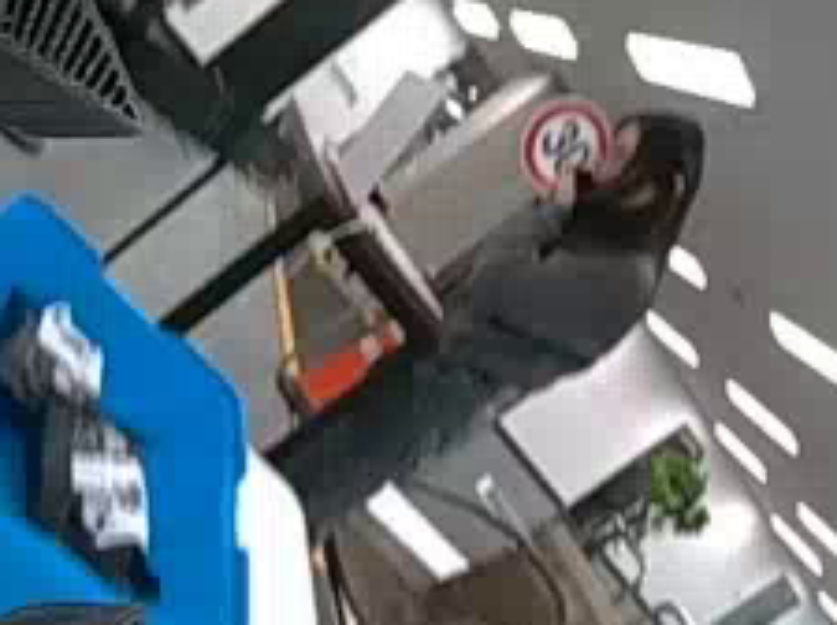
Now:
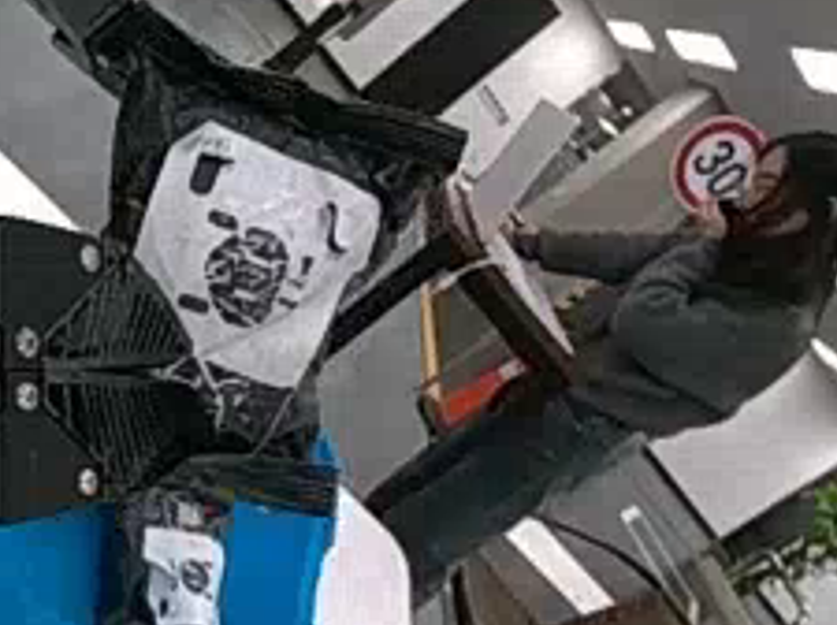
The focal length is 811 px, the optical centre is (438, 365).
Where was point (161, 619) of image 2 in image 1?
[99, 537]
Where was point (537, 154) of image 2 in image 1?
[404, 123]
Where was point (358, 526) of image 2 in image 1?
[261, 467]
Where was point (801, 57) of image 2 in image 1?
[635, 44]
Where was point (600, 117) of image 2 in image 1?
[447, 98]
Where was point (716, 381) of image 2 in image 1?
[572, 331]
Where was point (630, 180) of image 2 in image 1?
[479, 160]
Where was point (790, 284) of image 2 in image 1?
[639, 237]
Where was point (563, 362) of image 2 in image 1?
[430, 320]
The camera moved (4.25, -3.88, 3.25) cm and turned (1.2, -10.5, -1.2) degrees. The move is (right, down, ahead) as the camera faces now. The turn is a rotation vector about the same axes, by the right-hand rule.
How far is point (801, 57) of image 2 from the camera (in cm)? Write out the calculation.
Match in image 1: (635, 44)
Lens distortion: small
With the camera's turn undone = (635, 44) rotated by (-1.2, 10.5, 1.2) degrees = (806, 49)
Parallax in y = 49 - 57 = -8 px, too small to triangulate
Estimated depth ≈ 438.0 cm
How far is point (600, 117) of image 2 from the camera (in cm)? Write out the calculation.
Match in image 1: (447, 98)
Lens distortion: small
With the camera's turn undone = (447, 98) rotated by (-1.2, 10.5, 1.2) degrees = (603, 114)
Parallax in x = 603 - 600 = 3 px, too small to triangulate
Estimated depth ≈ 708.7 cm
